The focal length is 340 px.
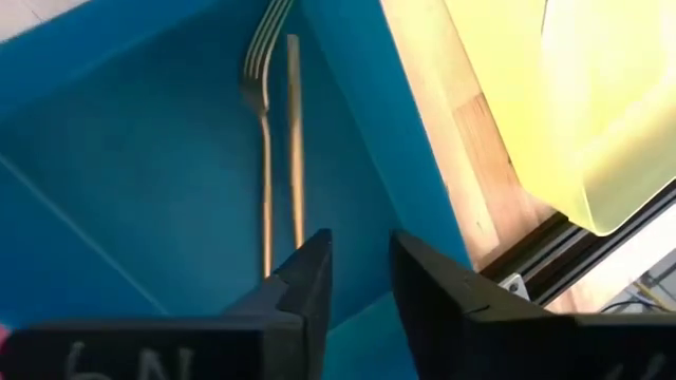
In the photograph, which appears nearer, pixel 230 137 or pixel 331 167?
pixel 230 137

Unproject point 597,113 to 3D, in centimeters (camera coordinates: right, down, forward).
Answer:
(21.9, -6.4, 28.6)

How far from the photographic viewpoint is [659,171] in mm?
261

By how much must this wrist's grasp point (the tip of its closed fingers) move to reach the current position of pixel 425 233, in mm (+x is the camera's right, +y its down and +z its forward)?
(49, 11, 122)

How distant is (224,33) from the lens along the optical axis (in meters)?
0.180

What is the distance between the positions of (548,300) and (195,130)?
33.3 centimetres

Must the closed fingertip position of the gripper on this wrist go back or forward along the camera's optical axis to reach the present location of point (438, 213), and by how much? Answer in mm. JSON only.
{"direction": "forward", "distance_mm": 85}

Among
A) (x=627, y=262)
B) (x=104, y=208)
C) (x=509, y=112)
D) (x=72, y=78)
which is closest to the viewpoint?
(x=72, y=78)

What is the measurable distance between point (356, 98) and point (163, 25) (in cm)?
10.8

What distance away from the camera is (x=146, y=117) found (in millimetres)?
182

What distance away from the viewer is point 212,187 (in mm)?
206

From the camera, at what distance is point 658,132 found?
28.4 cm

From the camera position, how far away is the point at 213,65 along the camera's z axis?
184mm

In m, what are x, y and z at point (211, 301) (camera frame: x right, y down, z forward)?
(-0.084, 0.075, 0.231)

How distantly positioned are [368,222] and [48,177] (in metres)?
0.190

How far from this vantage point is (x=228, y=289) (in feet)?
0.759

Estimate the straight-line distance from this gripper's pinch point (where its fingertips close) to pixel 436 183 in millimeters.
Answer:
82

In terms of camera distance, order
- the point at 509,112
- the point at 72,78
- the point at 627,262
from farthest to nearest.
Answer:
the point at 627,262, the point at 509,112, the point at 72,78

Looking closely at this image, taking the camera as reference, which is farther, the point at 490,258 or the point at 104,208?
the point at 490,258

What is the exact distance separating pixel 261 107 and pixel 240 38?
1.48 inches

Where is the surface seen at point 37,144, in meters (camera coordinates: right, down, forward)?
(-0.149, -0.023, 0.170)

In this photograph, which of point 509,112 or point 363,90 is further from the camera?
point 509,112

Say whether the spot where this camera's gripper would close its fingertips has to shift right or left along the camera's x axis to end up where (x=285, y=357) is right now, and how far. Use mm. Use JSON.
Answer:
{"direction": "left", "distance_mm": 16}

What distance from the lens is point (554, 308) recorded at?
0.354 meters

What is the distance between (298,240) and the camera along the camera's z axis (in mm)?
235

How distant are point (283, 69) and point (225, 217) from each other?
0.317 feet

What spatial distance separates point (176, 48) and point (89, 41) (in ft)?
0.132
